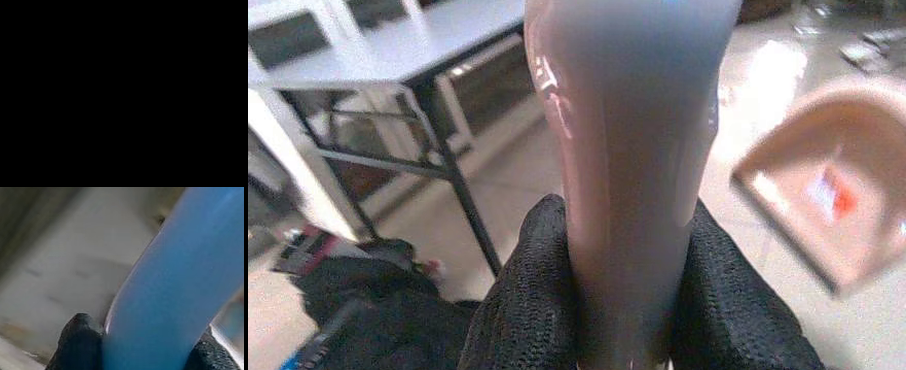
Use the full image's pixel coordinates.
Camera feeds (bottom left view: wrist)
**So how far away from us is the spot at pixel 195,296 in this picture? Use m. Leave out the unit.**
0.069

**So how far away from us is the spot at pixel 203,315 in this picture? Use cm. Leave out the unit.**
7.1

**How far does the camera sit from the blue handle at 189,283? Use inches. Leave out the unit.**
2.7

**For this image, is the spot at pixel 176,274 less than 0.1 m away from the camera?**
yes

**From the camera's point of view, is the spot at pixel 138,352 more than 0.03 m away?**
yes

